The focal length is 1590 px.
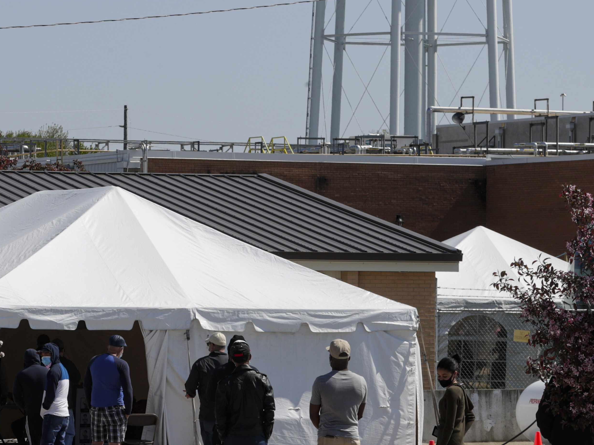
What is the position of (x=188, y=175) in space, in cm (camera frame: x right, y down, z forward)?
(-224, -97, 3297)

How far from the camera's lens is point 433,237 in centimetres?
5011

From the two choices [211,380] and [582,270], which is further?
[211,380]

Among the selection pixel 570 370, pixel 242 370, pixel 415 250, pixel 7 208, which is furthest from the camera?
pixel 415 250

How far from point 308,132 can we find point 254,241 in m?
27.6

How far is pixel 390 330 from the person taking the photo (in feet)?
68.6

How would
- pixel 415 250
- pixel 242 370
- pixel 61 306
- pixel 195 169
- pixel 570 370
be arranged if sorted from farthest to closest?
pixel 195 169 → pixel 415 250 → pixel 61 306 → pixel 242 370 → pixel 570 370

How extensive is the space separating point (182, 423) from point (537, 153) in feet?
108

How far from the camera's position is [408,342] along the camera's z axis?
2117 centimetres

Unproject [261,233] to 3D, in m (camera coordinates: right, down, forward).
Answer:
(-0.63, 0.19, 28.43)

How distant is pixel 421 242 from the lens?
28.6m

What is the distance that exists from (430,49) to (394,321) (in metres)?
35.8

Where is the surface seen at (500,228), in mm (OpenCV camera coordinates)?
(6215, 174, 49490)

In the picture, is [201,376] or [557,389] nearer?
[557,389]

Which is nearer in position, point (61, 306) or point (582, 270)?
point (582, 270)

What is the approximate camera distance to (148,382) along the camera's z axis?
22403 mm

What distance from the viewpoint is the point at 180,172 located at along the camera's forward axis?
43303 millimetres

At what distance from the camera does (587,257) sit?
10.9m

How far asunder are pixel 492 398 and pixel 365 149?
25182mm

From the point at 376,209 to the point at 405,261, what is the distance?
69.5 feet

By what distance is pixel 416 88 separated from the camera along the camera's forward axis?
55.4 metres

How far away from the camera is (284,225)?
29160 mm

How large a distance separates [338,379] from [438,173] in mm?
36406
